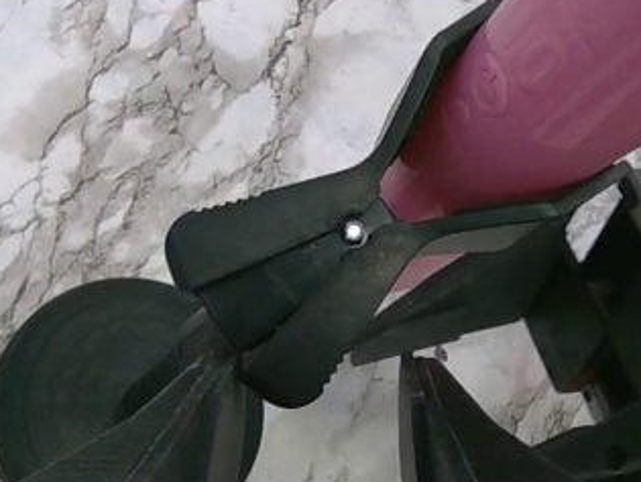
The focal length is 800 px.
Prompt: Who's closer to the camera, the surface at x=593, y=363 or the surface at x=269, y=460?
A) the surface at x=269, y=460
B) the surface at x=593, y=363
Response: B

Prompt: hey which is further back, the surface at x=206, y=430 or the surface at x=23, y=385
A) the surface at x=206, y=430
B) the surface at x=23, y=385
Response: B

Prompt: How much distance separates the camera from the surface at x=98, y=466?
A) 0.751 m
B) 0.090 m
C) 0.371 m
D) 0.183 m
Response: B

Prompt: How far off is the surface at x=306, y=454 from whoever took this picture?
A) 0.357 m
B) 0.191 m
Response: A

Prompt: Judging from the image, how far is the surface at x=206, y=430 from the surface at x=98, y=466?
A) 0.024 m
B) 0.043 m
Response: A

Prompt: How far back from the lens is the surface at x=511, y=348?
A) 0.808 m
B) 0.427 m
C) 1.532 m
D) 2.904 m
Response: B

